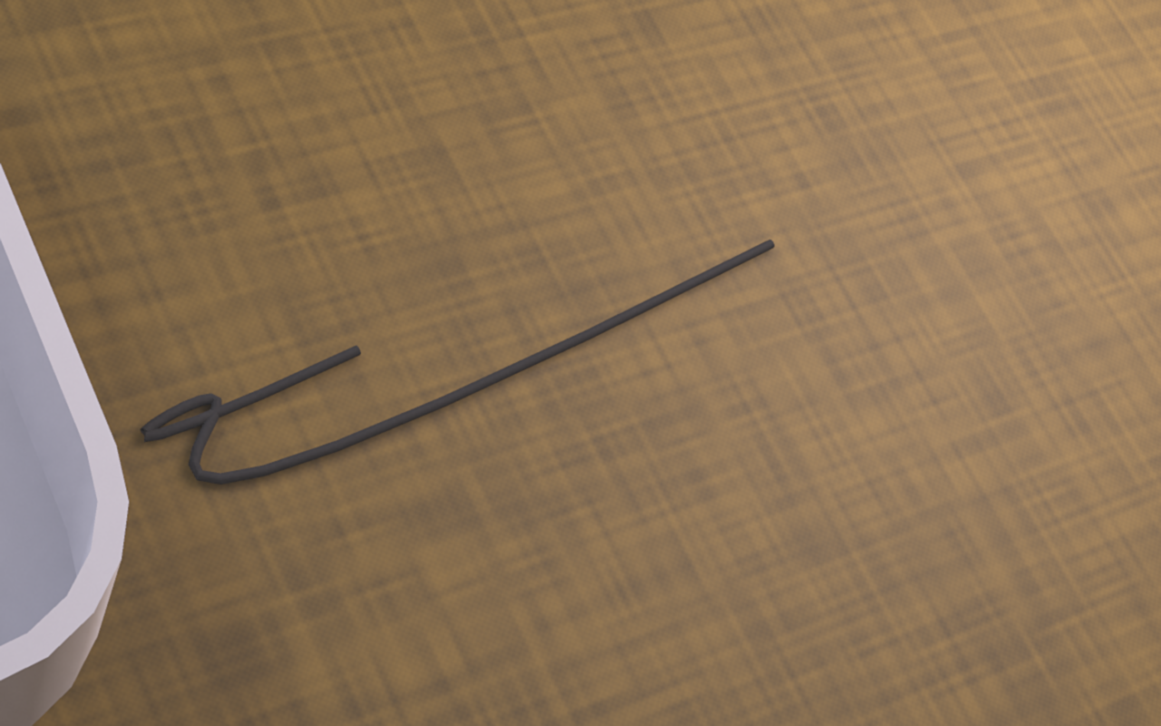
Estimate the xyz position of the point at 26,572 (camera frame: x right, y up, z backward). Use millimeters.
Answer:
(-148, -56, -581)

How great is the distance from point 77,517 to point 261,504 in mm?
59

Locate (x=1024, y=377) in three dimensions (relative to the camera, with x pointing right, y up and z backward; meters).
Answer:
(0.147, -0.005, -0.721)

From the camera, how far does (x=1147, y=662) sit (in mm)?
681

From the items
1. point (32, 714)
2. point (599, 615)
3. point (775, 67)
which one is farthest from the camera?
point (775, 67)

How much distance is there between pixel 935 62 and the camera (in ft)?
2.557

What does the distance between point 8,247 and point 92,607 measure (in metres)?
0.104

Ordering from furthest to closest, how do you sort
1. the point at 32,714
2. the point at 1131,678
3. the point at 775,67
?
the point at 775,67, the point at 1131,678, the point at 32,714

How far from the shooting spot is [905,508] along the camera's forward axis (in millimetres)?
681

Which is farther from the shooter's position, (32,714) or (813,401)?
(813,401)

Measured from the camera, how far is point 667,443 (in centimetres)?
66.6

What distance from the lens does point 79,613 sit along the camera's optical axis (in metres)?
0.529

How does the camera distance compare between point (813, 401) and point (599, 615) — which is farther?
point (813, 401)

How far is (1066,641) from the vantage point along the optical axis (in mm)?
675

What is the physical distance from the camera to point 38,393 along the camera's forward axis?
22.79 inches

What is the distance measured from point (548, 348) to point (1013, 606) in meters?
0.166

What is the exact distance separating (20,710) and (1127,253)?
0.417 metres

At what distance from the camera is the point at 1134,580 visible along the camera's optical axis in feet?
2.279

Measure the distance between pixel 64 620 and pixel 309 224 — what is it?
0.178 metres

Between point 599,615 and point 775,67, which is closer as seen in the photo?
point 599,615

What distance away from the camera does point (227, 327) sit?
639mm

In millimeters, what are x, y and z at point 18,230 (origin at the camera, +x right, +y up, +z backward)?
(-149, 35, -575)

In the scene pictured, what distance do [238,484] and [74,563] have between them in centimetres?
5.3
